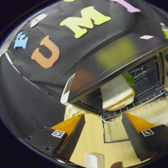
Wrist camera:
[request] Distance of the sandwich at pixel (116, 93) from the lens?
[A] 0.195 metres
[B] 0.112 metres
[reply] [A] 0.195 metres
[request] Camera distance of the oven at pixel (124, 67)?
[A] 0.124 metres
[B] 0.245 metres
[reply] [A] 0.124 metres
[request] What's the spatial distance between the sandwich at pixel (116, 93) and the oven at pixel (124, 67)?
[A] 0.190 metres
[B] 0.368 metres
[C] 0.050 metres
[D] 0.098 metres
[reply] [D] 0.098 metres
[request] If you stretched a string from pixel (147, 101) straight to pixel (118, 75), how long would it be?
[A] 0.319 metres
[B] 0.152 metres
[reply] [B] 0.152 metres
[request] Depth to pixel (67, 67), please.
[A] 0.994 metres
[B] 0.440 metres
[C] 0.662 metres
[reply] [C] 0.662 metres
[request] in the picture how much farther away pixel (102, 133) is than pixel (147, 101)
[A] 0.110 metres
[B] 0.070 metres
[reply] [B] 0.070 metres
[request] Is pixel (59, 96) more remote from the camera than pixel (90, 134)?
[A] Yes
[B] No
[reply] [A] Yes
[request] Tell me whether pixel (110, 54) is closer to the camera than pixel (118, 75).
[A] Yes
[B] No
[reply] [B] No
